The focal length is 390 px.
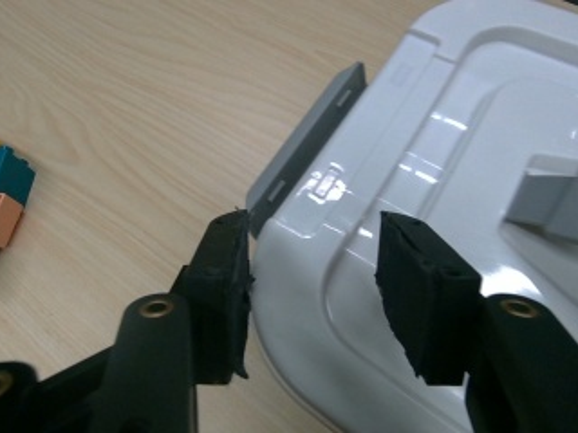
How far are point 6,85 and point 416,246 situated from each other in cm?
37.2

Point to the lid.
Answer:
(484, 109)

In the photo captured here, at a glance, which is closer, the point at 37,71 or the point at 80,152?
the point at 80,152

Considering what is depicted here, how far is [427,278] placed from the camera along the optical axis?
75 mm

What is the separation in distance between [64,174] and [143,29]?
15.1cm

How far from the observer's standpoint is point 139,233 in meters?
0.26

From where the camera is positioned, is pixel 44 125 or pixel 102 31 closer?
pixel 44 125

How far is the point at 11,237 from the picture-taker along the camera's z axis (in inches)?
10.35

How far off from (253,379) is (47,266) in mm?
154

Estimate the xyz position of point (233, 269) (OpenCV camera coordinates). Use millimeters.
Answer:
(-11, 10, 77)

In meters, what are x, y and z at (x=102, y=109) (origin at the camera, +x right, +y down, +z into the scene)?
(-0.148, -0.085, 0.307)

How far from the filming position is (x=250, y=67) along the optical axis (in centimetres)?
32.0

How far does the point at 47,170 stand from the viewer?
284mm

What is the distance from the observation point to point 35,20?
35.2 centimetres

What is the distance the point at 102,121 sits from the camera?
0.30 metres

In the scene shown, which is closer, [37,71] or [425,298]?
[425,298]

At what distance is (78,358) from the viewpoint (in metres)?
0.23

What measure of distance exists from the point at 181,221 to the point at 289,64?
0.16 meters

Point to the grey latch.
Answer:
(306,150)
